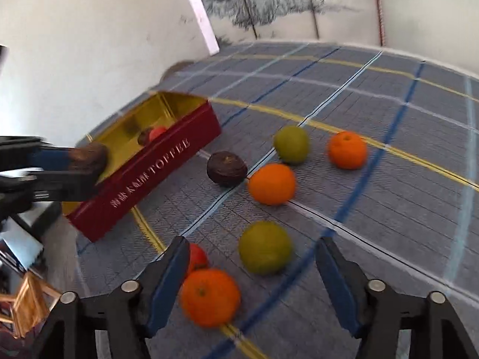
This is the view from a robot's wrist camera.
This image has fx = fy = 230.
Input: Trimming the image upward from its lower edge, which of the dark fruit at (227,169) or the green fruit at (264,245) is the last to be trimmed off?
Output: the dark fruit
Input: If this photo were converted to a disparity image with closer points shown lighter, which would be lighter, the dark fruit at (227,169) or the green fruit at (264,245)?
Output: the green fruit
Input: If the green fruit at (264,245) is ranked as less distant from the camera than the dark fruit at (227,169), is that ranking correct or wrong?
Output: correct
